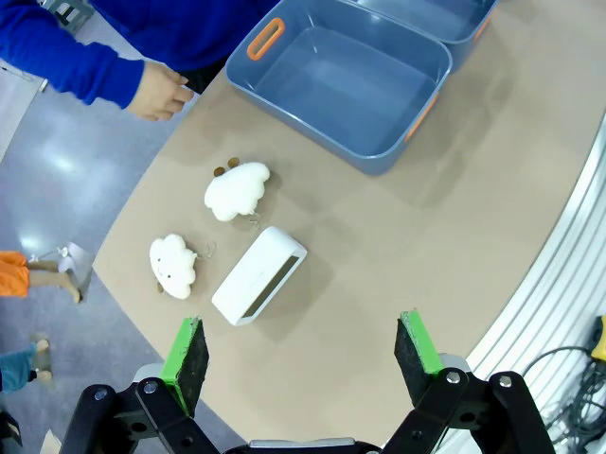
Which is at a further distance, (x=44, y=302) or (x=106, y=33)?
(x=106, y=33)

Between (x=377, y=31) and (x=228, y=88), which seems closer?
(x=377, y=31)

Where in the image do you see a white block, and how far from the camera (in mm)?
(260, 274), 420 mm

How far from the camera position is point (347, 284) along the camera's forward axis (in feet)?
1.516

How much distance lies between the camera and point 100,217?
5.870ft

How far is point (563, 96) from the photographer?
1.326 feet

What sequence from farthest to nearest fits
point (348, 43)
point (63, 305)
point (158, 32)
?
point (63, 305)
point (158, 32)
point (348, 43)

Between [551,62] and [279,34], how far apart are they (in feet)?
1.504

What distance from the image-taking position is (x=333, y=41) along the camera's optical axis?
0.504 meters

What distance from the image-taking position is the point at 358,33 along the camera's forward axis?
470 millimetres

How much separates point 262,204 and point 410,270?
0.233m

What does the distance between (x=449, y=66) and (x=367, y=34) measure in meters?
0.158

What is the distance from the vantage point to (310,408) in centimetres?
45.2

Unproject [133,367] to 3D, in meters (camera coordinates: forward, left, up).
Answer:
(1.611, 0.919, -0.734)

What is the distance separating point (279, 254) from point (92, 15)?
3.255m

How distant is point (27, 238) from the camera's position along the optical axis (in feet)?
6.611

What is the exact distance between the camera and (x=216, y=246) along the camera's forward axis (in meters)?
0.522

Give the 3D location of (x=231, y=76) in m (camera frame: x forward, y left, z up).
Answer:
(0.464, 0.104, 0.230)
